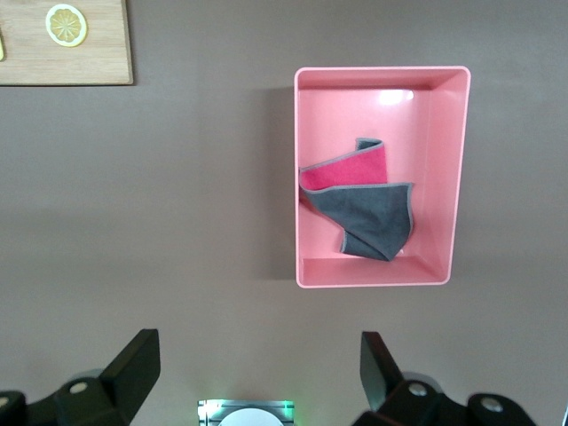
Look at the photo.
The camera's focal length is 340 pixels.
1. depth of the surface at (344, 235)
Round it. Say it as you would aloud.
Sixty-one centimetres.
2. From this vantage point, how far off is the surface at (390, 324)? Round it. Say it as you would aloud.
Sixty-six centimetres.
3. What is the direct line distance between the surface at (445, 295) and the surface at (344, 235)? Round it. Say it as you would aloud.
Twenty-three centimetres.
